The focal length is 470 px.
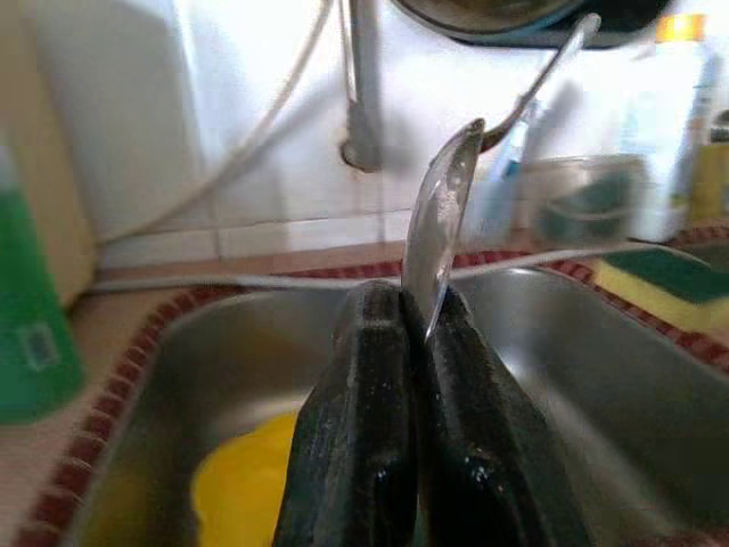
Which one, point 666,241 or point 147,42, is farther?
point 666,241

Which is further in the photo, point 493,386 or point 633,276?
point 633,276

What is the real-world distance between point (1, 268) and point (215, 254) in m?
0.27

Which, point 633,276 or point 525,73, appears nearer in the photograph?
point 633,276

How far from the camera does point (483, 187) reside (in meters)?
0.48

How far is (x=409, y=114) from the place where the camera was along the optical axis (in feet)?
1.63

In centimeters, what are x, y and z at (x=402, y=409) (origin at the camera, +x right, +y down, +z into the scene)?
(0.5, 1.8, 6.0)

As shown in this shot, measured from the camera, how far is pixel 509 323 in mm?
499

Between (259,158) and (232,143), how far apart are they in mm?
30

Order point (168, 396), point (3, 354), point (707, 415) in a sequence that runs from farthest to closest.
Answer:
point (168, 396), point (707, 415), point (3, 354)

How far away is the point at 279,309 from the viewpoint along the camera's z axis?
17.85 inches

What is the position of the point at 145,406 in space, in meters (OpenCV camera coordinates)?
(-0.152, 0.092, 0.315)

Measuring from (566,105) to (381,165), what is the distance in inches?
8.86

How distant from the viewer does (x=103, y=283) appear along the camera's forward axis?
43.5 centimetres

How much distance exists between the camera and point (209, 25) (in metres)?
0.43

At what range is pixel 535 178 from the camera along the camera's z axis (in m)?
0.46

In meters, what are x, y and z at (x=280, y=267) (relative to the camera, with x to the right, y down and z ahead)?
(-0.091, -0.005, 0.487)

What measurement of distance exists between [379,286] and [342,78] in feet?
1.41

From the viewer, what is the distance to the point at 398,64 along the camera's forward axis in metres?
0.48

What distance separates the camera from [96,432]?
0.870 feet

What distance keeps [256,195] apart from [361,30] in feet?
0.65

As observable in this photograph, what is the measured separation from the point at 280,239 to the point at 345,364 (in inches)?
18.38

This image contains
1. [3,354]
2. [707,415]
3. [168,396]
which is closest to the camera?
[3,354]
